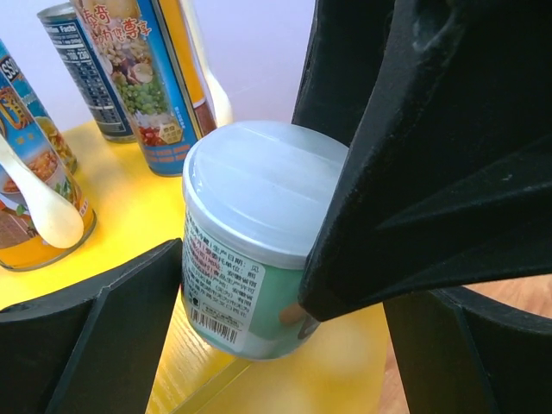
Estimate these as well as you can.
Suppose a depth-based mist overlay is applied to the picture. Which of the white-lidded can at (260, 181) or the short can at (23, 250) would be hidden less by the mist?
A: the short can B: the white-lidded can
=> B: the white-lidded can
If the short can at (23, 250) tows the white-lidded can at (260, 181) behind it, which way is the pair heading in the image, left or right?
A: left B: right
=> A: left
